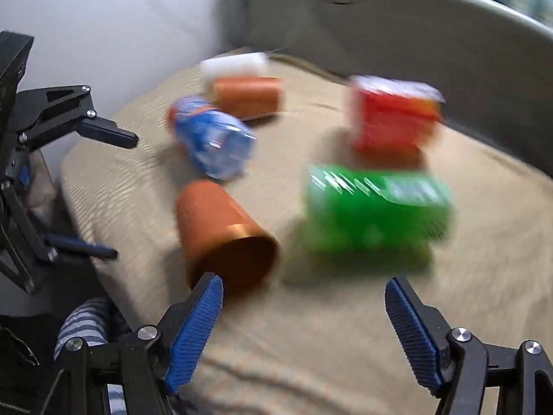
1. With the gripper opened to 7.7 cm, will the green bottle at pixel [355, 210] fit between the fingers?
yep
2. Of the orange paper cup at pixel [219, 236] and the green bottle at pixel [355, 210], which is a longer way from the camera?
the green bottle
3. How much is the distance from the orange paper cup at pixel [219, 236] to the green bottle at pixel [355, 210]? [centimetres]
around 9.4 cm
